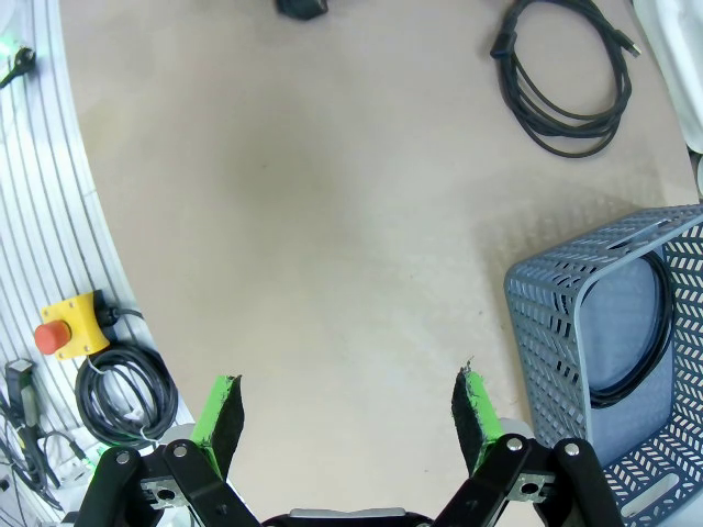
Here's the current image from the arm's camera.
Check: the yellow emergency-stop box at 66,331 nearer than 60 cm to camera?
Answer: Yes.
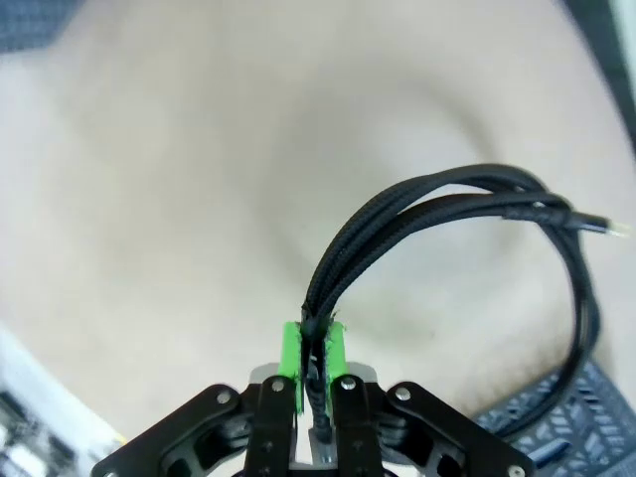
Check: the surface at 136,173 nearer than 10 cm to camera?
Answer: No.
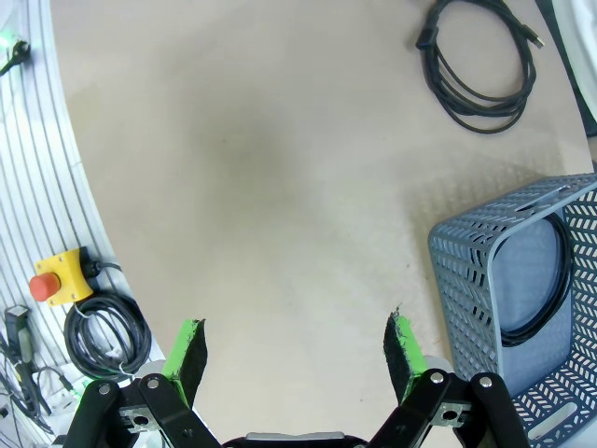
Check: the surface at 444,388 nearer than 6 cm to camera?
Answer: No.
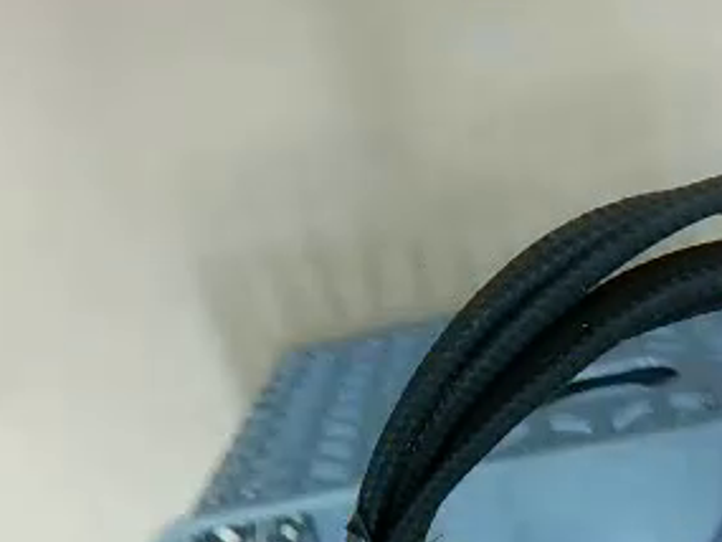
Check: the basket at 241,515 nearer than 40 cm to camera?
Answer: Yes.
